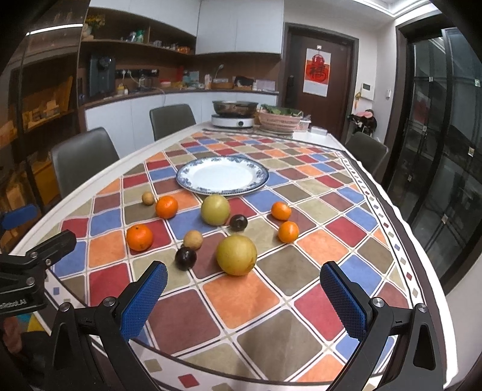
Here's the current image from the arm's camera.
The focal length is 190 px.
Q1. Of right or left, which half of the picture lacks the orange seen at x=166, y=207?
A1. right

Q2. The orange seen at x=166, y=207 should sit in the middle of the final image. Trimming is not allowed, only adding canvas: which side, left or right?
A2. left

